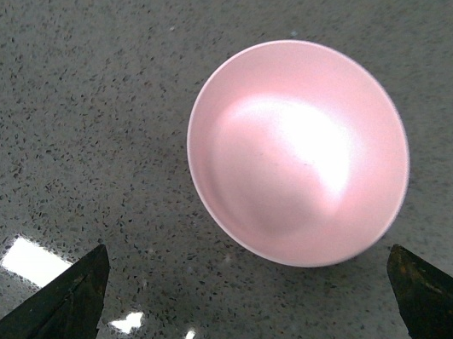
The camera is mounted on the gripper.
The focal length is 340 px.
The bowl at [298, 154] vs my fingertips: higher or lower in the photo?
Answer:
Higher
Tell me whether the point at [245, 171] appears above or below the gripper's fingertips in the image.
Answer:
Above
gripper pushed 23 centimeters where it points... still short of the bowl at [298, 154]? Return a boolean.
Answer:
False
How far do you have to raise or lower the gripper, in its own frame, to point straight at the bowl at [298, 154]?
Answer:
2.6 centimeters down
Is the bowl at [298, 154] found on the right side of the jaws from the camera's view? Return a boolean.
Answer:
True
